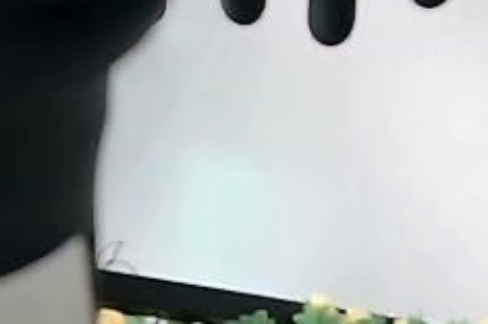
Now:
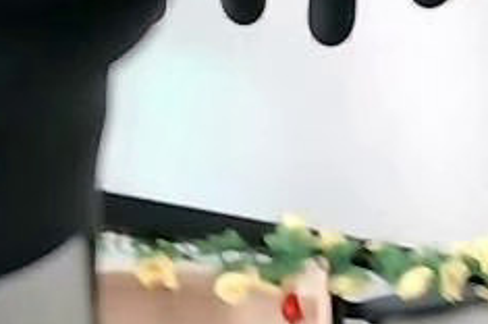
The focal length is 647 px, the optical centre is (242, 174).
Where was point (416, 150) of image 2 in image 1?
[445, 234]
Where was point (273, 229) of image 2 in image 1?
[300, 308]
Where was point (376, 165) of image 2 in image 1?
[409, 250]
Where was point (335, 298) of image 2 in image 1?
out of view
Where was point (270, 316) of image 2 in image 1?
out of view
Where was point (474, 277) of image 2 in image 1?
out of view
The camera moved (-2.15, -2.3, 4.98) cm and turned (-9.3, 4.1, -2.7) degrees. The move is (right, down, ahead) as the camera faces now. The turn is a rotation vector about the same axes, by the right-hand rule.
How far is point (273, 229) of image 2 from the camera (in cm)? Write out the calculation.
Same point in image 1: (300, 308)
Lens distortion: small
With the camera's turn undone = (300, 308) rotated by (9.3, -4.1, 2.7) degrees = (249, 202)
Disparity in y = 202 − 229 = -27 px
Pixels from centre = 202 − 174 = 28 px
Depth = (focal length × move down − pixels from centre × move ahead) ÷ disparity = (647 × (-2.3) − 28 × 4.98) ÷ (-27) = (-1488.1 − 139.44) ÷ (-27) = -1627.54 ÷ (-27) = 60.3 cm
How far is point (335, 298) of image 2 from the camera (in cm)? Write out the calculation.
Same point in image 1: out of view, so can't triangulate
Estimated depth ≈ 61.0 cm
